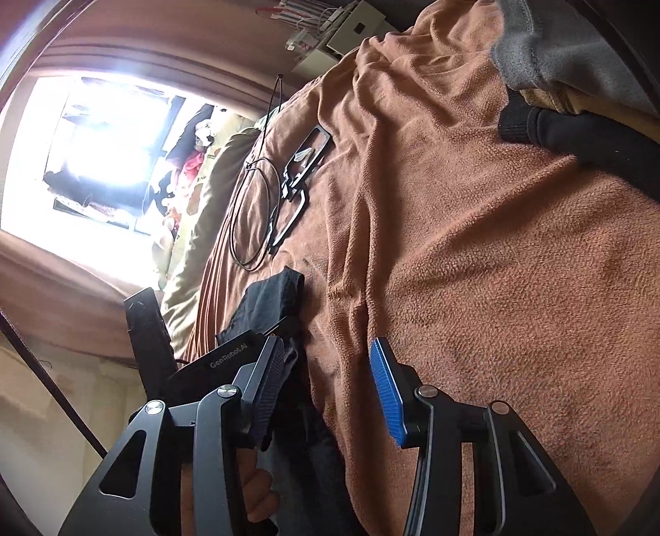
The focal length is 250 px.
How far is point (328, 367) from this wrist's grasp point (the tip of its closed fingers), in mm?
75

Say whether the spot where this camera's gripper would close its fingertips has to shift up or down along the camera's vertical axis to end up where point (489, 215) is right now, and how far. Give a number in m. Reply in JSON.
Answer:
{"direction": "up", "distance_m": 0.074}

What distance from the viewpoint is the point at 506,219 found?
0.13 m

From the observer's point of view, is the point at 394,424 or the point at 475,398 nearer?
the point at 394,424

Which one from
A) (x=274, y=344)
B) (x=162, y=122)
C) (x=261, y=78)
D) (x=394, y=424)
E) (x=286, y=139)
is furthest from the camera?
(x=162, y=122)

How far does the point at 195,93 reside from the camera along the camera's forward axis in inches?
34.42

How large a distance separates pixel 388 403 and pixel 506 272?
10.5 centimetres

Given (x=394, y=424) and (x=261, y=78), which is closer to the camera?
(x=394, y=424)

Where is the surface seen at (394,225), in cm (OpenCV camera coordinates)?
(5.2, -3.9, 19.6)

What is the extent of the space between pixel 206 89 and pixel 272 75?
333 mm

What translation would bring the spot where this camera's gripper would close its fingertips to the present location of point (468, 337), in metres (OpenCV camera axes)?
(0.083, 0.000, 0.006)

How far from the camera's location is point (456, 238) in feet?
0.50

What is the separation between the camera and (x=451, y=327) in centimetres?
14.5

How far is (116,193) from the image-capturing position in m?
1.18

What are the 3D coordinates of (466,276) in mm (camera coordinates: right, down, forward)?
(87, 1, 146)

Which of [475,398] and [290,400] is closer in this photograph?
[475,398]

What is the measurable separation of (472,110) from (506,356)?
0.646ft

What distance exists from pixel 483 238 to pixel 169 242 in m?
1.58

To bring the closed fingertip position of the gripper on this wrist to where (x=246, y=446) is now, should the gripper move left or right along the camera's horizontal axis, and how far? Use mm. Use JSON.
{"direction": "left", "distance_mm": 25}

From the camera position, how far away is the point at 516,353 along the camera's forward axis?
0.11 metres

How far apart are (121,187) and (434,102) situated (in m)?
1.83

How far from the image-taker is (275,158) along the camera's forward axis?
0.40 m

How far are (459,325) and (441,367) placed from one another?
0.093 ft

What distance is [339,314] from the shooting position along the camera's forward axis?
197 mm

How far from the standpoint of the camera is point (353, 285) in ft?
0.66

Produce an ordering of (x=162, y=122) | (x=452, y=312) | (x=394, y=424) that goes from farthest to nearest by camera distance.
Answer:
(x=162, y=122) > (x=452, y=312) > (x=394, y=424)

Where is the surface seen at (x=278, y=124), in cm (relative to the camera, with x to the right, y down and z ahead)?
(-9.1, -27.1, 40.0)
